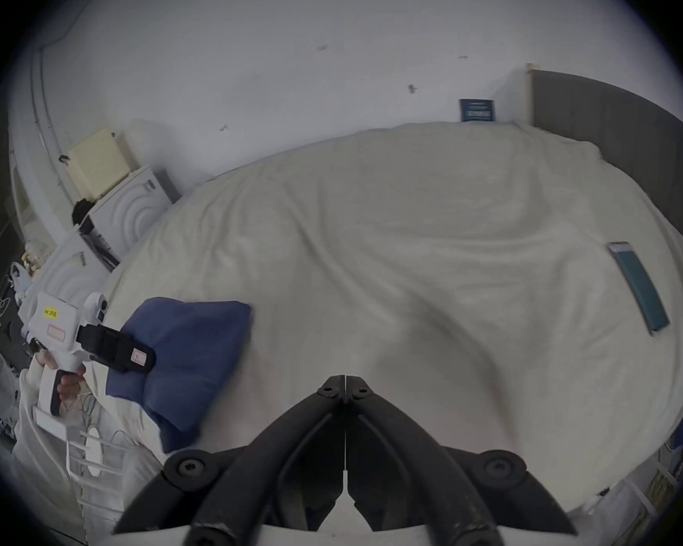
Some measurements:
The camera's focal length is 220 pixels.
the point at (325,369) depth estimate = 20.3 cm
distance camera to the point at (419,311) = 22.0 cm
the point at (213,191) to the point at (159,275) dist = 51.0 cm
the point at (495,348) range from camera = 16.8 cm
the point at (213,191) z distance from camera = 80.8 cm
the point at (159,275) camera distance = 44.6 cm
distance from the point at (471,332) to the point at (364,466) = 17.0 cm
